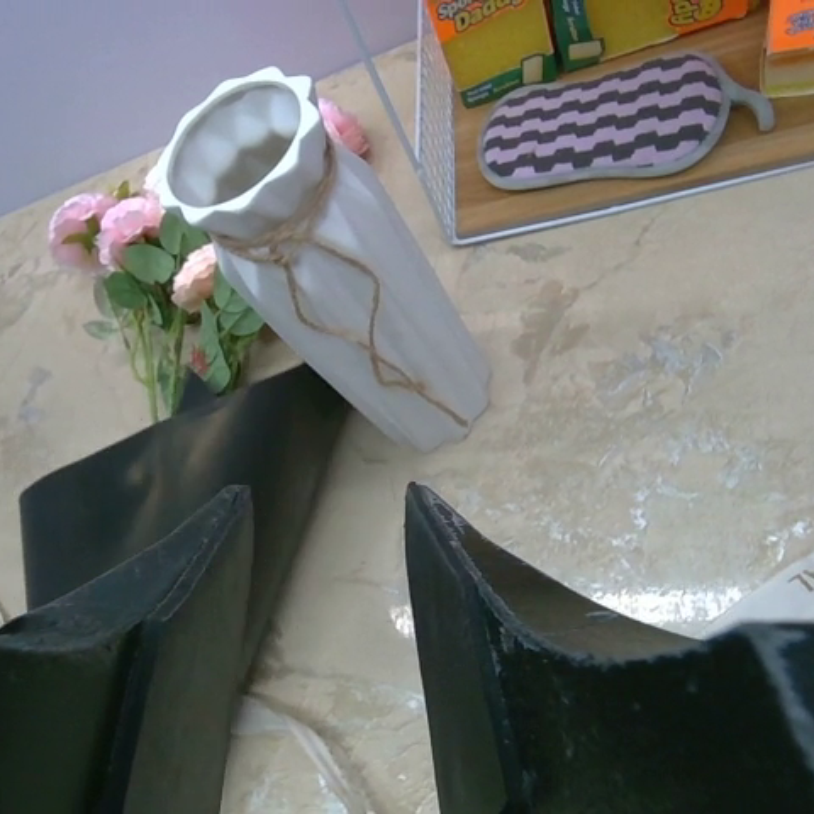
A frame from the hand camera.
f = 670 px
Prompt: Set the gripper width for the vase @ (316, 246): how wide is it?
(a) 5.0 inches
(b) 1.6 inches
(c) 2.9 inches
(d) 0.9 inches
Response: c

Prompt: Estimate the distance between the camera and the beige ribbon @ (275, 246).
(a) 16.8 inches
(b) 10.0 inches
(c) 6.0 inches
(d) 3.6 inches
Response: b

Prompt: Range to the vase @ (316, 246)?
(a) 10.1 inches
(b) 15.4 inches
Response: a

